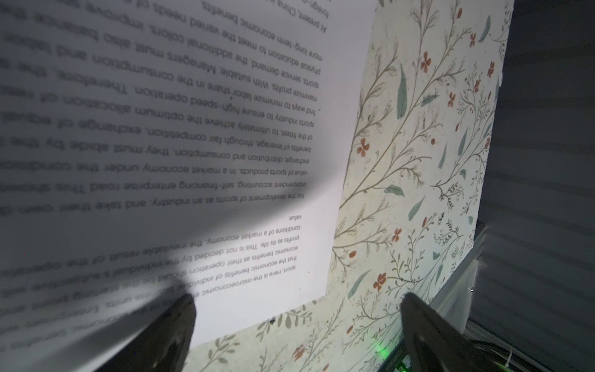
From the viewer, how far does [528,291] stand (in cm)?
39.7

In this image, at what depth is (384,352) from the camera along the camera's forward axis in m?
0.26

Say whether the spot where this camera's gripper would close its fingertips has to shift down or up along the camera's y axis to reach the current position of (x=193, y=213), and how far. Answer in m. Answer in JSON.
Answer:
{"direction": "up", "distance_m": 0.040}

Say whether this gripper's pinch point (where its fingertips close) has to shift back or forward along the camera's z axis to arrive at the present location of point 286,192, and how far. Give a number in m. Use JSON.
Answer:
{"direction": "forward", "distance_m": 0.024}

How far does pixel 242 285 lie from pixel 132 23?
0.11m

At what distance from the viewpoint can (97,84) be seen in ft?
0.22

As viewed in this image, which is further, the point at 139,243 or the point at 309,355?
the point at 309,355

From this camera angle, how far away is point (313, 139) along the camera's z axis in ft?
0.39

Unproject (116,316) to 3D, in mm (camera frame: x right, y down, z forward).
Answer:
(-73, 49, 84)

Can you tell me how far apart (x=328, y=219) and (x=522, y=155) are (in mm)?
387

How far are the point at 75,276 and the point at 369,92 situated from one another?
166 millimetres

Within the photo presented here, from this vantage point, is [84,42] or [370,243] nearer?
[84,42]

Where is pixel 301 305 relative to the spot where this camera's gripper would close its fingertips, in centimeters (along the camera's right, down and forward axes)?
(0.3, 2.7, 5.3)

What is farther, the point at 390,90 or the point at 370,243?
the point at 370,243

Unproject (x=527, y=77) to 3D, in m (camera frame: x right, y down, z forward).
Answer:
(0.323, -0.142, 0.292)

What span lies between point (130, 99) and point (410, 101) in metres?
0.18

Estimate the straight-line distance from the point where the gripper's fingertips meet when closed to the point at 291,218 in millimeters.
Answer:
45

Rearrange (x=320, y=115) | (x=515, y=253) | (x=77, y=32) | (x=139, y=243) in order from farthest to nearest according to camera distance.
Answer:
(x=515, y=253) > (x=320, y=115) > (x=139, y=243) > (x=77, y=32)

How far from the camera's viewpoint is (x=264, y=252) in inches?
4.67

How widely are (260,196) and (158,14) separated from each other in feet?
0.25

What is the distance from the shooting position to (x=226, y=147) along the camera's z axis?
9.3 cm

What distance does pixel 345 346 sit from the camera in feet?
0.65

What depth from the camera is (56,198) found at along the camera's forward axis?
0.07 metres

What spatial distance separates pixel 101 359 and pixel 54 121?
0.09 meters

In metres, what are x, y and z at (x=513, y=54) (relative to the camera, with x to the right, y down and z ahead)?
(0.303, -0.174, 0.293)

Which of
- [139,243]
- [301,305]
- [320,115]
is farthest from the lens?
[301,305]

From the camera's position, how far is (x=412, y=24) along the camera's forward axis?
14.4 centimetres
